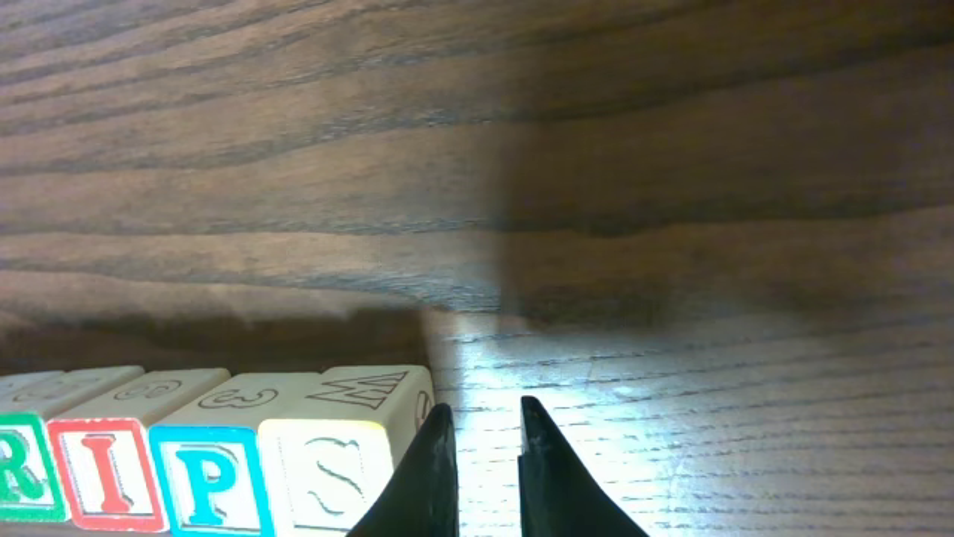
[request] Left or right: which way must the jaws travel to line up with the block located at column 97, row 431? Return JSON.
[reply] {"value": "left"}
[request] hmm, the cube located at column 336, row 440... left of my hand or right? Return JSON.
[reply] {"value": "left"}
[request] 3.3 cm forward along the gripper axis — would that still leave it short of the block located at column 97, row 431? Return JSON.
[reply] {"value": false}
